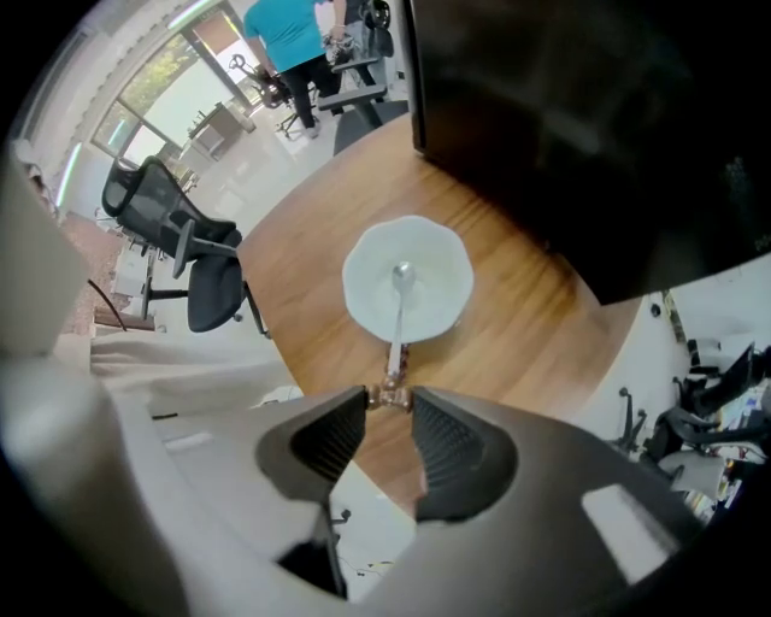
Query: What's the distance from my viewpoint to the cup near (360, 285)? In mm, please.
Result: about 150 mm
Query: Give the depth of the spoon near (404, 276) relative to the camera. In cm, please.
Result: about 15 cm
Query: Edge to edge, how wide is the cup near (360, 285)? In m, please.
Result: about 0.10 m
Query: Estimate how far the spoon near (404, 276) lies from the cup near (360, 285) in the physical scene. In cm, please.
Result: about 4 cm
